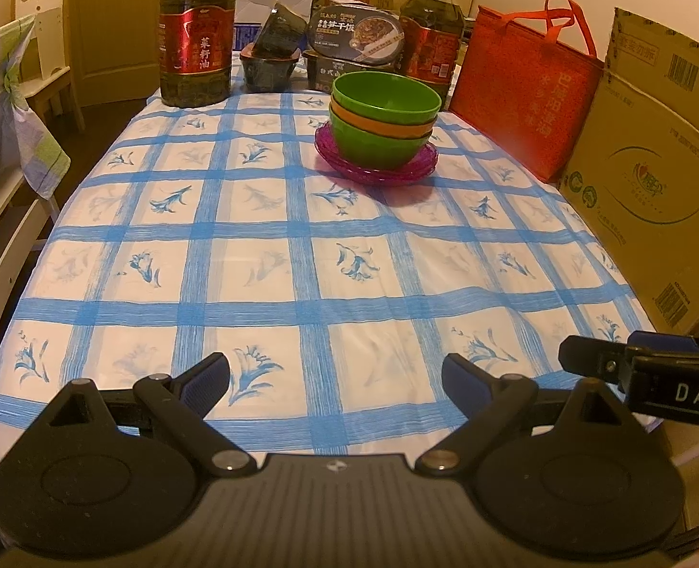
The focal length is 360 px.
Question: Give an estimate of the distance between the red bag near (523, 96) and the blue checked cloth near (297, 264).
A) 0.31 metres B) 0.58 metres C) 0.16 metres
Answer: B)

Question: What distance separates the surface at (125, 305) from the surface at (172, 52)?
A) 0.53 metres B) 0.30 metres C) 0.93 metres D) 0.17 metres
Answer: A)

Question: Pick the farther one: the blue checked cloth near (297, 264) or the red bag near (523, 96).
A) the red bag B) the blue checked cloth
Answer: A)

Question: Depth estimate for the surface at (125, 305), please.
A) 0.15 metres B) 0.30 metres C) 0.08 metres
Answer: B)

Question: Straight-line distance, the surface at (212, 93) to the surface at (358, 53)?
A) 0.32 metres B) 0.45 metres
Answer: A)

